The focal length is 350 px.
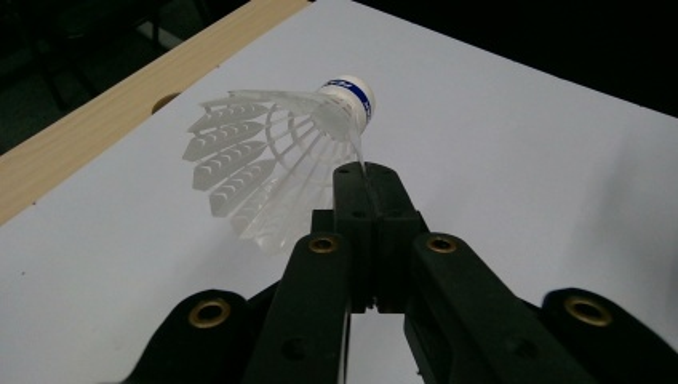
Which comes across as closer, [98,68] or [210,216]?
[210,216]

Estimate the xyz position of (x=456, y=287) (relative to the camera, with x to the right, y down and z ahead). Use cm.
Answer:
(2.1, 1.7, 6.2)

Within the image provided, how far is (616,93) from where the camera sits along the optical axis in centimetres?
40.5

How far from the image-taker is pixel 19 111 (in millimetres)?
1213

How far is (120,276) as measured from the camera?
237 mm

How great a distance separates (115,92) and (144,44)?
4.191 ft

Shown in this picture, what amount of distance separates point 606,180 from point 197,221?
33.6 cm

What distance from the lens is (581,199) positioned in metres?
0.279

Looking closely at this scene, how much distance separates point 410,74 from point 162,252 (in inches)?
11.19

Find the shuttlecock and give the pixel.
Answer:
(272, 151)

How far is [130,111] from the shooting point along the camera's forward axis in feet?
1.167

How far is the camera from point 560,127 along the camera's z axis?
1.058ft

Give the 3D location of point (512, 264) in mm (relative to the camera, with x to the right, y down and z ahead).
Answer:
(126, 53, 247)

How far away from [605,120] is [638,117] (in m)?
0.034

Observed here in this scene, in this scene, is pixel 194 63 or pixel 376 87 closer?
pixel 376 87

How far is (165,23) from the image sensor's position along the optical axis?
58.41 inches

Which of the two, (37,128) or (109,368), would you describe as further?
(37,128)

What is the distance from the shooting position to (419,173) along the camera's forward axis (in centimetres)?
29.0
